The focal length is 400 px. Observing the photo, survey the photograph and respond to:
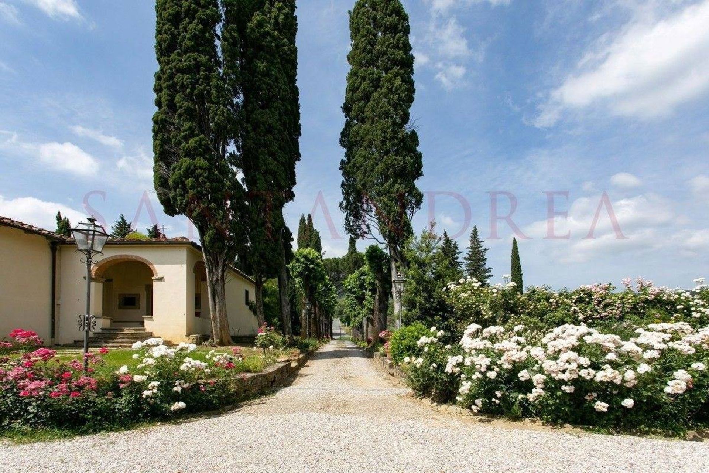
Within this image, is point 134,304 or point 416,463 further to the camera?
point 134,304

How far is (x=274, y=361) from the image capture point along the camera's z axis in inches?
389

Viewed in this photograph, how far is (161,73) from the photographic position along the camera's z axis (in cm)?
1262

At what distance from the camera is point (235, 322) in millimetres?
19672

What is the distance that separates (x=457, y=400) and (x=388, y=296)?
1315 centimetres

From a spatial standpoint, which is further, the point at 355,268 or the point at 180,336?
the point at 355,268

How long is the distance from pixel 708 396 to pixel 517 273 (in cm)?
3343

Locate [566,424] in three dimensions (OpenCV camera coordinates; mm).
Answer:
(2668, 2371, 5027)

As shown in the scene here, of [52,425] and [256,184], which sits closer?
[52,425]

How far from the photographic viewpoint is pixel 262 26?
14781 mm

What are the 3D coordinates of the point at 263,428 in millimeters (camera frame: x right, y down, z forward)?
(-1173, 2472, 5141)

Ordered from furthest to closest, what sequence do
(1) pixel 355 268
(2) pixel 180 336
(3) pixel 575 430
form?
(1) pixel 355 268, (2) pixel 180 336, (3) pixel 575 430

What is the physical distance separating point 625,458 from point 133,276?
1791 cm

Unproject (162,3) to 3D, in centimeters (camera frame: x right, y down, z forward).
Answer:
(-611, -741, 1271)

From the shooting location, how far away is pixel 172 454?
428 cm

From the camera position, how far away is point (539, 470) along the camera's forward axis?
12.3 ft

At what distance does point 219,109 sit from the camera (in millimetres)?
12477

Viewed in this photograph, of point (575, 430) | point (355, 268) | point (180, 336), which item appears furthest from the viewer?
point (355, 268)

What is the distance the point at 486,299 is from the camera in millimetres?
9805

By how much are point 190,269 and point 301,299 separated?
42.6 feet

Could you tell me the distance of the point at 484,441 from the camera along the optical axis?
452 cm

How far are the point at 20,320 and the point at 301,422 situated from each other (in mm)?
10846

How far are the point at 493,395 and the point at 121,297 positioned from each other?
54.1ft
